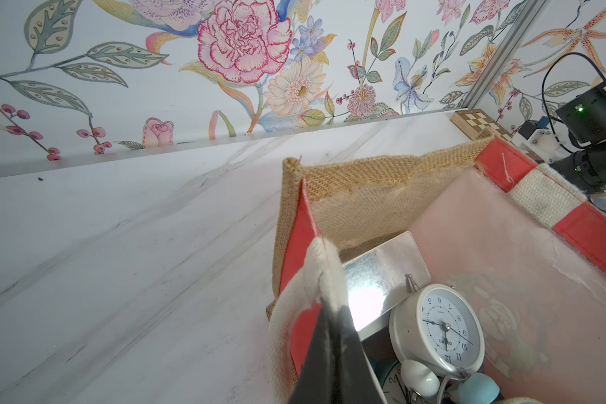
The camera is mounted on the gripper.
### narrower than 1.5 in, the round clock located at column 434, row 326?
nope

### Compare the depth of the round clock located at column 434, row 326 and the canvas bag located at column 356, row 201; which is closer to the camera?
the canvas bag

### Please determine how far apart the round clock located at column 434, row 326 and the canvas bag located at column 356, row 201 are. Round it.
13 cm

